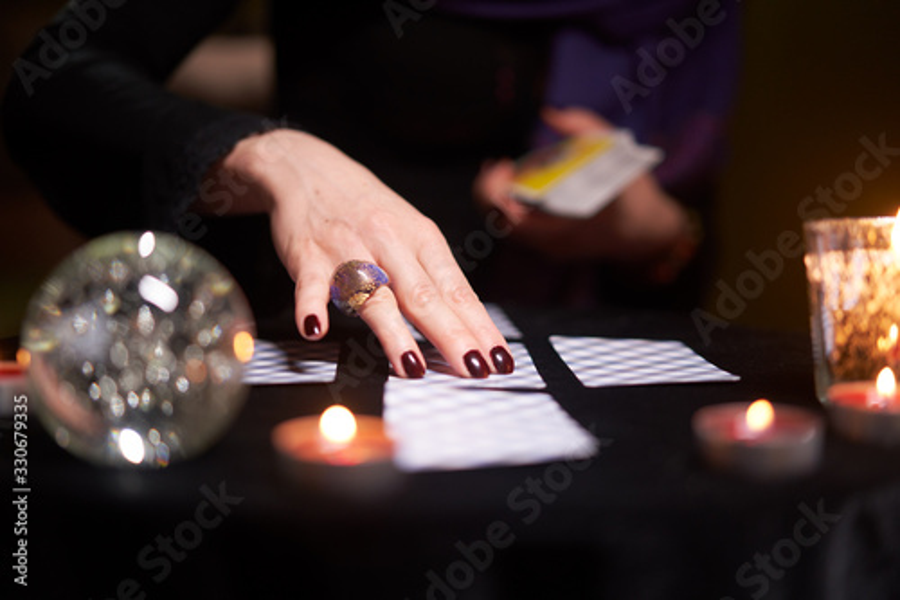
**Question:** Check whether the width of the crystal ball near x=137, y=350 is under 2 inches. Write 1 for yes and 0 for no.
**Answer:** 0

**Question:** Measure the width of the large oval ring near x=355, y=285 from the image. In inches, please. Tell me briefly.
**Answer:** Approximately 1.0 inches.

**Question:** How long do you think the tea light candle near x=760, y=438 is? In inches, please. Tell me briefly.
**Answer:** 1.6 inches end to end.

